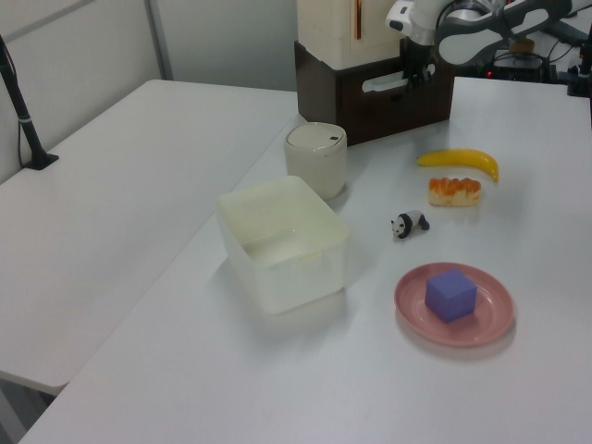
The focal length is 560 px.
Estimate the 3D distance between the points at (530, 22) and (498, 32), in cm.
5.7
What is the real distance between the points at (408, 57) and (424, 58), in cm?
6.3
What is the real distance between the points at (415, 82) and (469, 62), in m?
0.24
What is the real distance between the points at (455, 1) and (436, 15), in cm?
4.4
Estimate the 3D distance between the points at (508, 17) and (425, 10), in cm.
20.0
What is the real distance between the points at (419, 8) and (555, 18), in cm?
28.4
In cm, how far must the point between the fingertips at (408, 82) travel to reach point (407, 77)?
1.4
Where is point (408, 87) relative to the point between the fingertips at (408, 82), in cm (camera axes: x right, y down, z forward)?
-0.3, 1.5, -1.6
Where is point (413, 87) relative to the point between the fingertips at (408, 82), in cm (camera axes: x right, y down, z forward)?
0.8, 1.6, -1.9
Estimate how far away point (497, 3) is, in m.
1.10
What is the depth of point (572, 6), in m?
0.95
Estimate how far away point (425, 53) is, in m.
1.26
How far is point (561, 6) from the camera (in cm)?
94.8
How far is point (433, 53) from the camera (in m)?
1.27
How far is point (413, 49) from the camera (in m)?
1.26
